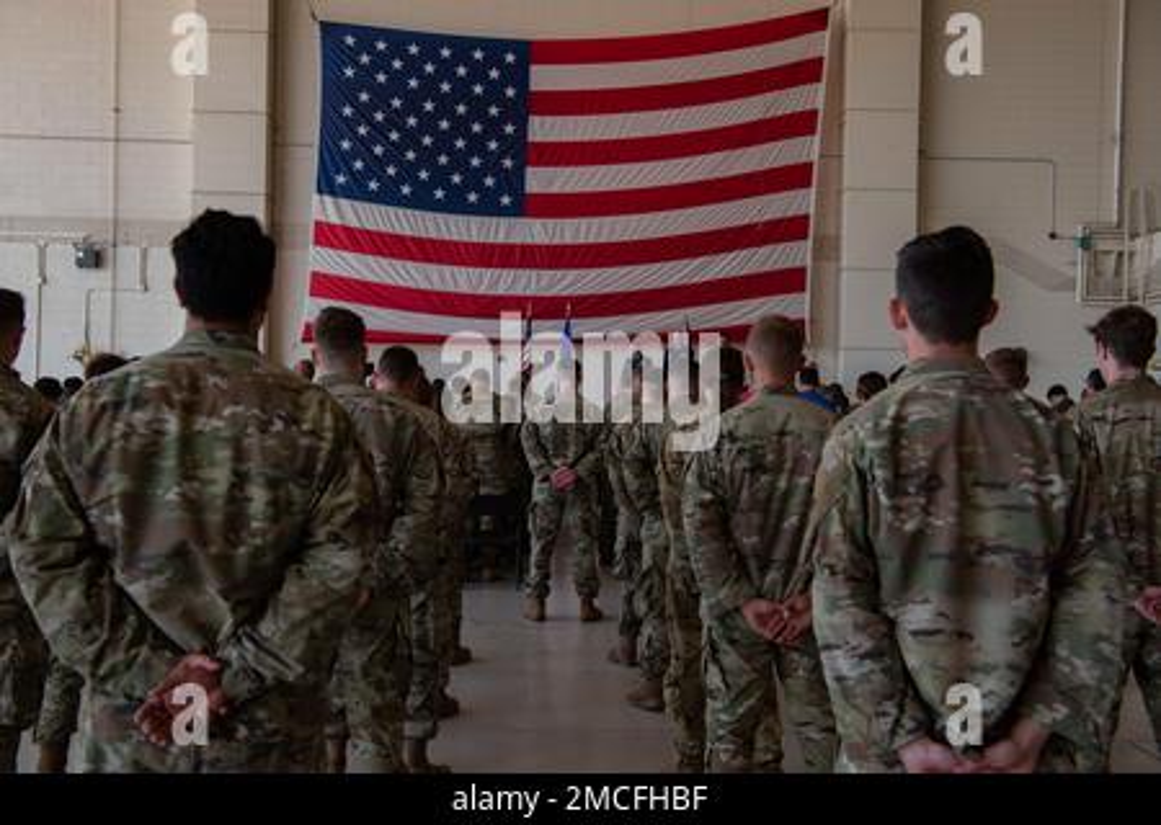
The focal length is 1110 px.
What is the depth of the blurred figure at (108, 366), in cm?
407.0
